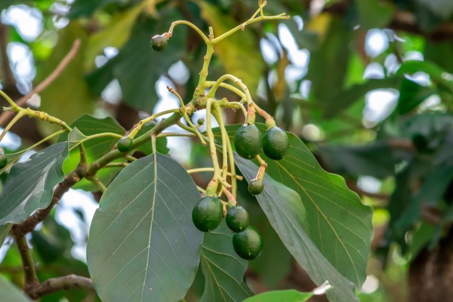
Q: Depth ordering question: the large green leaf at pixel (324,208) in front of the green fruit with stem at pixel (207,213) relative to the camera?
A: No.
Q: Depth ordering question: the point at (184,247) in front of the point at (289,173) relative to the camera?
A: Yes.
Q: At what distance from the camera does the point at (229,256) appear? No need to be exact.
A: 0.89 m.
